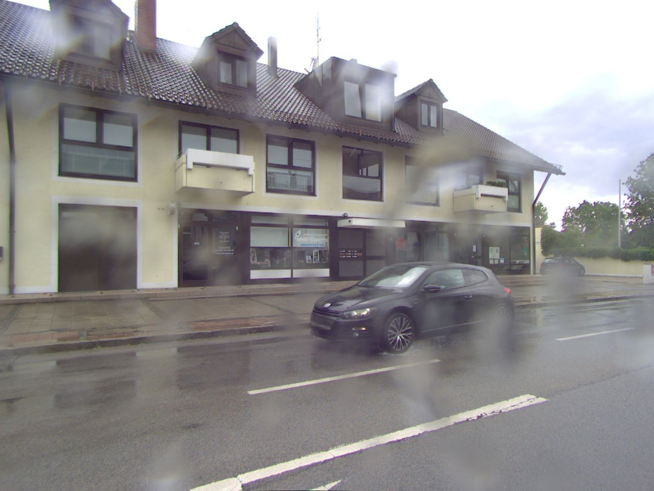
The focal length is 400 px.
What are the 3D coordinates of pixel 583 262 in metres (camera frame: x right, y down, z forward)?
(20.43, 1.27, 33.16)

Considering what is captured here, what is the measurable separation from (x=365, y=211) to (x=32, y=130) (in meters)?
12.2

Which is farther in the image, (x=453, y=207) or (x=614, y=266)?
(x=614, y=266)

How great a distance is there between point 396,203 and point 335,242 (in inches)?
149

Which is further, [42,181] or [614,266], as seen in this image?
[614,266]

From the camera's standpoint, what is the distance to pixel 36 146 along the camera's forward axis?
37.6ft

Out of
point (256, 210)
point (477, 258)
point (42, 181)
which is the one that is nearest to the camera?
point (42, 181)

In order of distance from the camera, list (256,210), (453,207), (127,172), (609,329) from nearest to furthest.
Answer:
(609,329), (127,172), (256,210), (453,207)

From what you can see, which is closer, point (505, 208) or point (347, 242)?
point (347, 242)

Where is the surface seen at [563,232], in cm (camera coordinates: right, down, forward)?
(1973, -103, 3467)

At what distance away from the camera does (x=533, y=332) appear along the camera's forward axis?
8080 millimetres

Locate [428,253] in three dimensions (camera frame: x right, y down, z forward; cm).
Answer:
(756, 61, 3042)

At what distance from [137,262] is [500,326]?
1073 cm

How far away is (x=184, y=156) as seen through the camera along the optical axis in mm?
12461

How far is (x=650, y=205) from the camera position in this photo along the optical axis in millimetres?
33103

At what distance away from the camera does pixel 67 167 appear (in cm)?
1200

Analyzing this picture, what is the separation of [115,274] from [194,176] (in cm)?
392

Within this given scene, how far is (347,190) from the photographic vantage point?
20987 millimetres

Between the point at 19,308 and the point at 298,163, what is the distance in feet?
34.2

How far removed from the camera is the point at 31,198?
11.4 m

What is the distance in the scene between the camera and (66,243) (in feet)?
38.9

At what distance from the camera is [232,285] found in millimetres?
13202

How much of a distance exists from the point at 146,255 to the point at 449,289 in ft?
32.7
